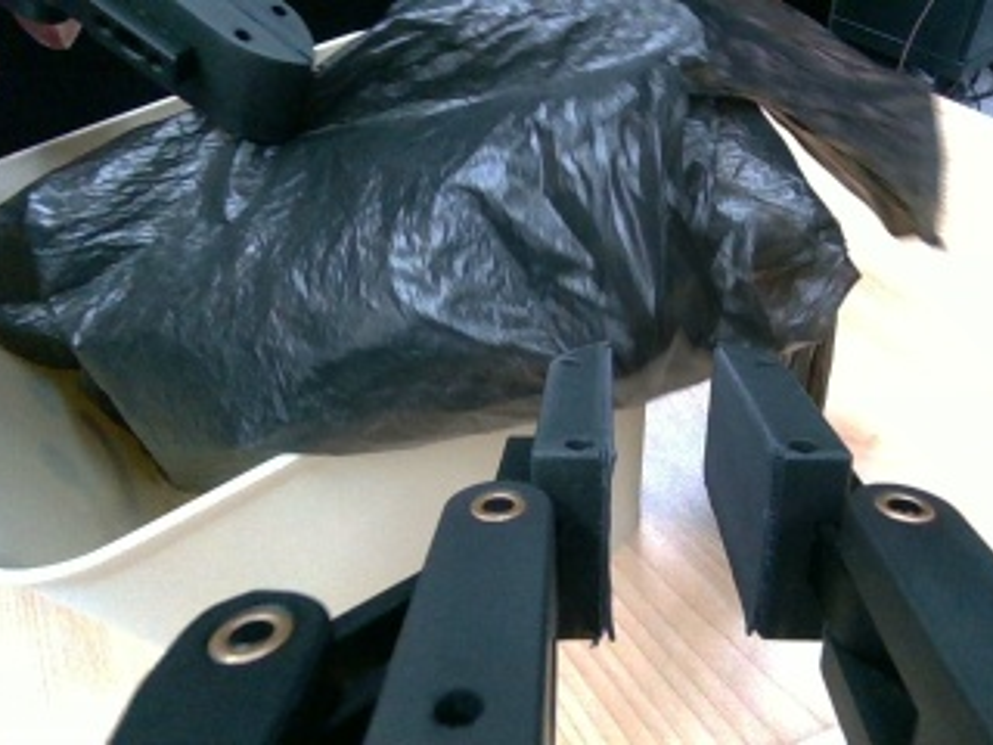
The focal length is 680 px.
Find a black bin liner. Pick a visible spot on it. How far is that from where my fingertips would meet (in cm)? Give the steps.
Where the fingertips would meet: at (647, 423), depth ≈ 11.2 cm
Black bin liner: at (308, 296), depth ≈ 14.2 cm
Ahead = object depth - fingertip depth = 14.2 - 11.2 = 3.0 cm
Right of the fingertips ≈ -6.9 cm
Down from the fingertips ≈ -2.5 cm
Total distance = sqrt(ahead^2 + right^2 + down^2) = sqrt(3.0^2 + (-6.9)^2 + (-2.5)^2) = 7.9 cm
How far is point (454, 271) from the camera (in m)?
0.138
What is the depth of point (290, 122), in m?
0.146
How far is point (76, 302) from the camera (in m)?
0.165
